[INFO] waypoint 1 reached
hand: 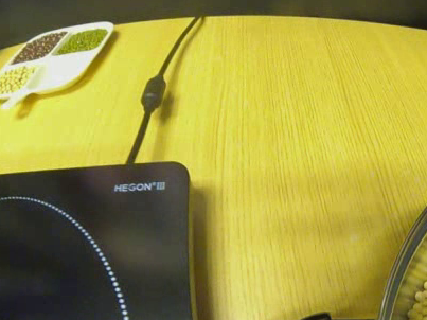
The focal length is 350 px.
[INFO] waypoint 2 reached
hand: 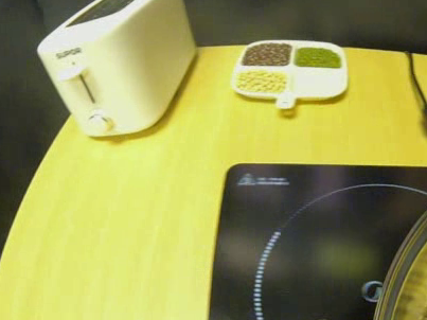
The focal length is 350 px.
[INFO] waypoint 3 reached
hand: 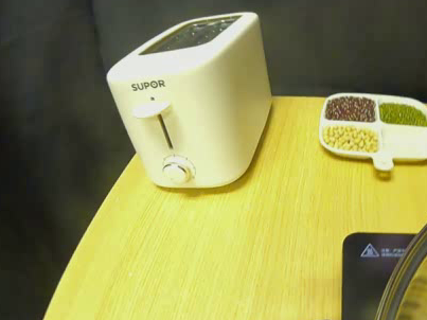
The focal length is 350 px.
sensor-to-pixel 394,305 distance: 11 cm
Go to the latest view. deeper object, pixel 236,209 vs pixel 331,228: Pixel 236,209
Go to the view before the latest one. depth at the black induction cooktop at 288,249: 23 cm
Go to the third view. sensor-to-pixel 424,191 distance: 30 cm
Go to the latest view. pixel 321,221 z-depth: 29 cm
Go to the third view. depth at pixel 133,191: 38 cm
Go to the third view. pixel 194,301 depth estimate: 25 cm
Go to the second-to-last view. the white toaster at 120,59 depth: 32 cm
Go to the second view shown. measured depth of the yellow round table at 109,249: 30 cm
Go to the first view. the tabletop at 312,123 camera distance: 30 cm
